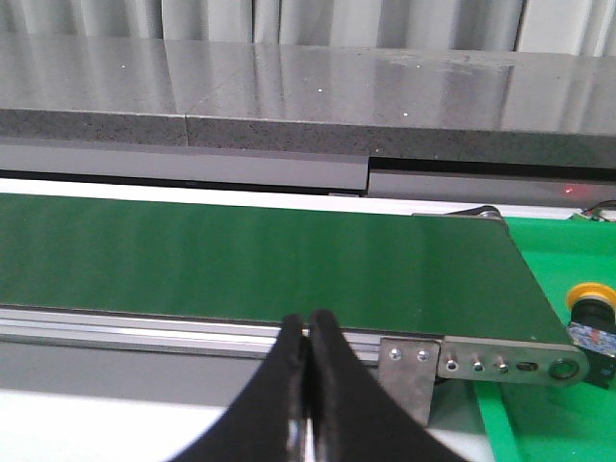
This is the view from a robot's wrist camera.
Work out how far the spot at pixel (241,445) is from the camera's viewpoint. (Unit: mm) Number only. 64
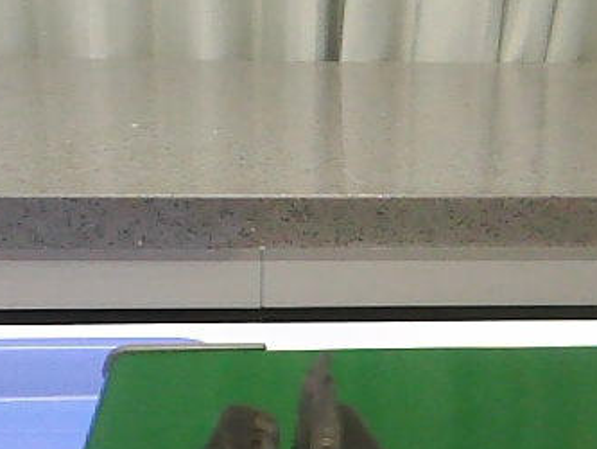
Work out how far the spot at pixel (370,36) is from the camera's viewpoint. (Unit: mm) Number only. 1169
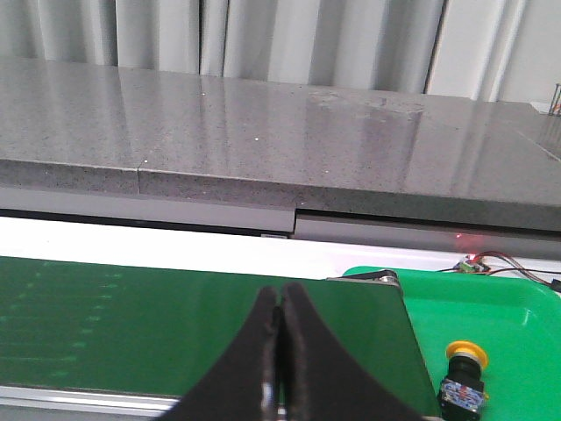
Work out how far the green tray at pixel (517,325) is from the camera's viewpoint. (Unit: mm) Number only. 505
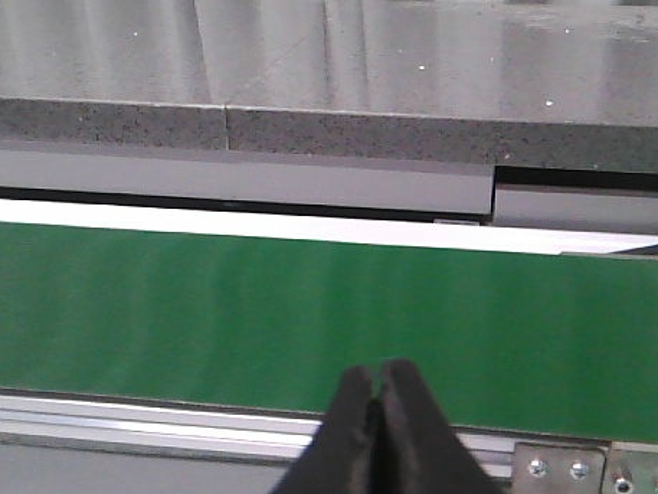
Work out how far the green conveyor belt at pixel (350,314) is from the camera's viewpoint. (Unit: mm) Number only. 349
